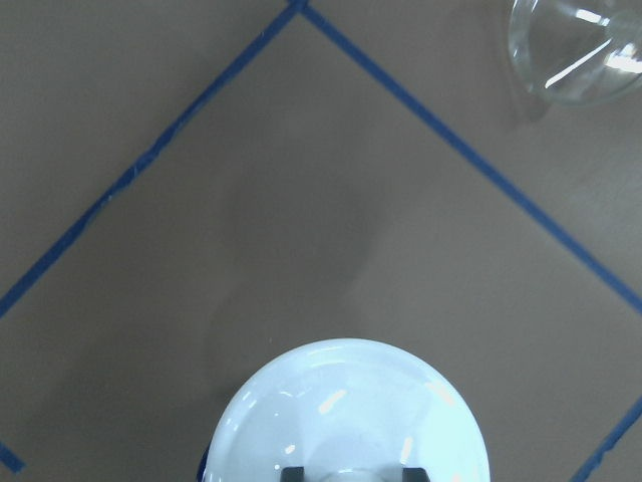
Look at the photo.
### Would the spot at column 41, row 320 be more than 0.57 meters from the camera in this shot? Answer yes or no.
no

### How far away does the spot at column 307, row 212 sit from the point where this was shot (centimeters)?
34.7 centimeters.

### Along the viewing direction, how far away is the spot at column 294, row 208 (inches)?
Maybe 13.6 inches.

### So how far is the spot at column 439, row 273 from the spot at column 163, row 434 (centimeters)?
That's roughly 23.2 centimeters.

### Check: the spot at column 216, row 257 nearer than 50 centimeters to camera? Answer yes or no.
yes

